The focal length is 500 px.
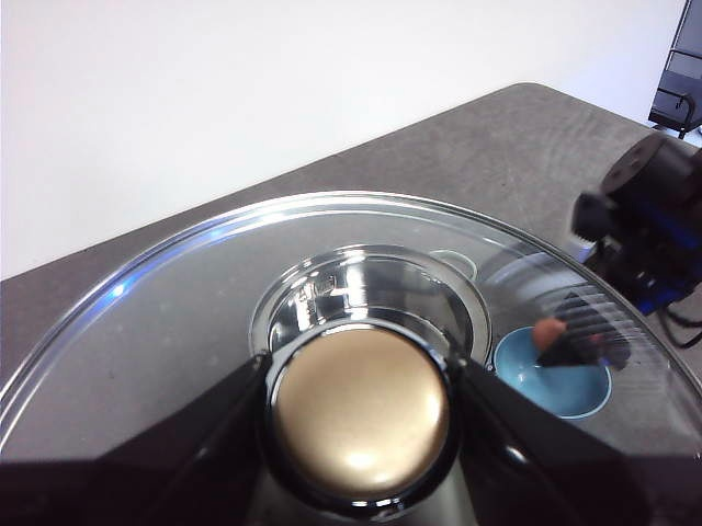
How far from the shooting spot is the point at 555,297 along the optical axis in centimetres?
19.8

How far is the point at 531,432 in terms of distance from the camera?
0.087 meters

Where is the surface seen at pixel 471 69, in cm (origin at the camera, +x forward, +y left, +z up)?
(107.4, -24.0, 41.8)

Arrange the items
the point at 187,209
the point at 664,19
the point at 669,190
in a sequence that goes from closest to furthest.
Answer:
1. the point at 669,190
2. the point at 187,209
3. the point at 664,19

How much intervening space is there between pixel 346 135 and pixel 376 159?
3.31 inches

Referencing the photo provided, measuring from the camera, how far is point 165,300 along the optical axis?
183 millimetres

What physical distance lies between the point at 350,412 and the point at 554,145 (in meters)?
0.972

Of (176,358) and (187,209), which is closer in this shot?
(176,358)

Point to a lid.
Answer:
[199, 318]

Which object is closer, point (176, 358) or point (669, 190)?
point (176, 358)

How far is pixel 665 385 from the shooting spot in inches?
6.60

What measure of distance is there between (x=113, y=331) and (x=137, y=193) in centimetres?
72.4

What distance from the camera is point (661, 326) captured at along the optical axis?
2.088 feet

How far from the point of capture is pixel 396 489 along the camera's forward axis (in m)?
0.095

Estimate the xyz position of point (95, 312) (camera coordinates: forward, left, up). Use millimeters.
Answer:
(175, 92, -17)

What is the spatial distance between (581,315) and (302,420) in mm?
138

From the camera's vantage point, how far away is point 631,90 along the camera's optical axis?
1476mm

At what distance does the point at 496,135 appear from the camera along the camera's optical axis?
1003 millimetres
